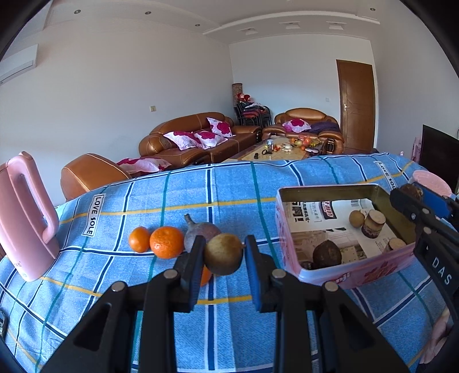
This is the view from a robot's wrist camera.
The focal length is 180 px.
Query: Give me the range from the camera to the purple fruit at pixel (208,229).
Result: 19.6 centimetres
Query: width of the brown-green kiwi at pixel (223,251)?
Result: 2.4 centimetres
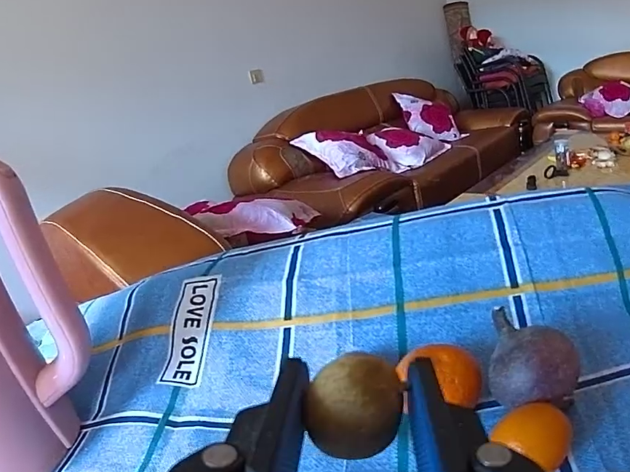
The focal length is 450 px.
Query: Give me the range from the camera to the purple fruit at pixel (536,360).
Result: 19.0 centimetres
